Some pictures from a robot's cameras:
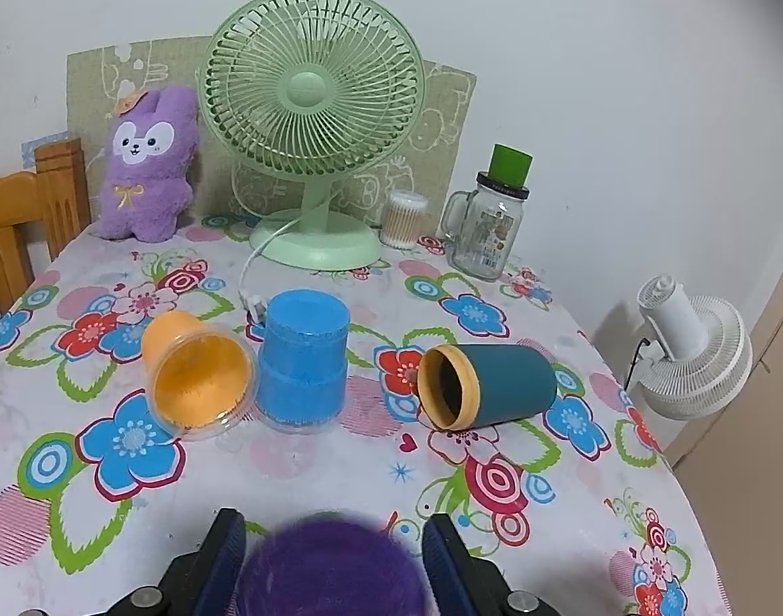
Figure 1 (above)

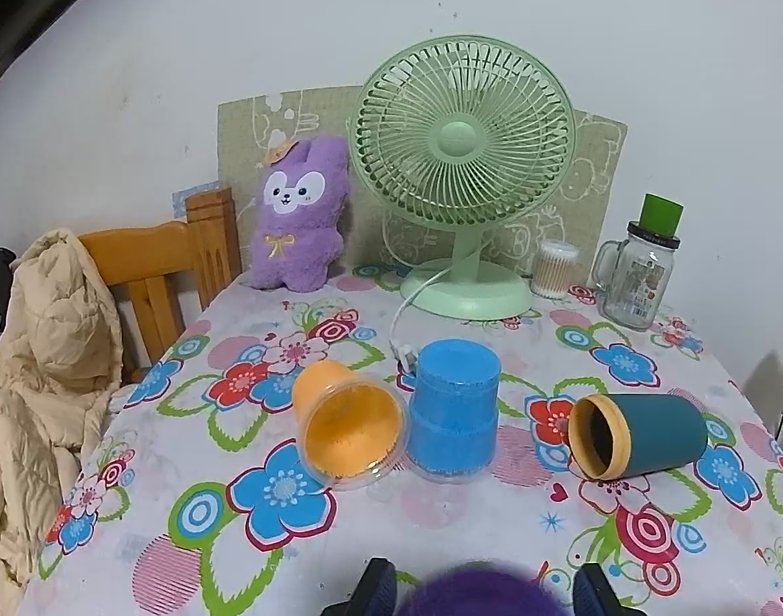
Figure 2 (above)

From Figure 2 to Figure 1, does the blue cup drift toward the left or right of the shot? Left
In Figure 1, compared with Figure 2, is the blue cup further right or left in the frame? Left
